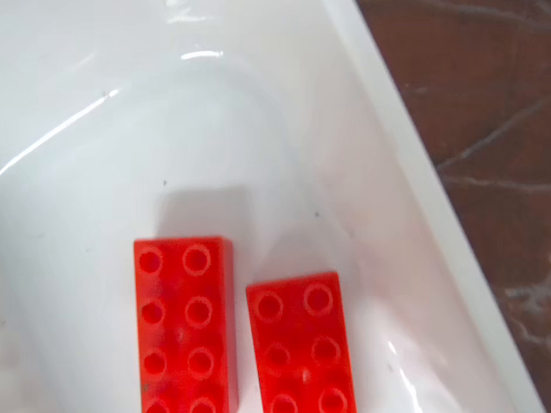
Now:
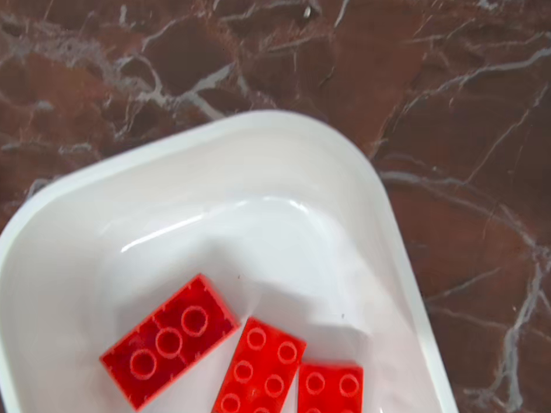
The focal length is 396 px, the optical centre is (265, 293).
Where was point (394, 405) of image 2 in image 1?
[401, 325]
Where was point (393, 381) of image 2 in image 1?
[392, 291]
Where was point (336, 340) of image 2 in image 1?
[303, 246]
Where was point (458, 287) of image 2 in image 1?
[483, 141]
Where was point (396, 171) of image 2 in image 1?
out of view
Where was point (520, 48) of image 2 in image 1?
out of view
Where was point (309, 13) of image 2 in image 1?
out of view
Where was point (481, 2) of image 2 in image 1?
out of view
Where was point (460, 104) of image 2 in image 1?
out of view
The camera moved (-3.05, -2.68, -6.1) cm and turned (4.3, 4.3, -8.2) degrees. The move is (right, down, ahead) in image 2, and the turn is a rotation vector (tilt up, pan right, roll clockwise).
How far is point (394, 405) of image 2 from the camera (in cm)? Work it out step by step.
Match in image 1: (401, 325)
Lens distortion: small, but non-square pixels can throw off triangulation
Estimated depth ≈ 20.2 cm
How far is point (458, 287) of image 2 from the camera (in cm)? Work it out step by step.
Match in image 1: (483, 141)
Lens distortion: small, but non-square pixels can throw off triangulation
Estimated depth ≈ 21.4 cm
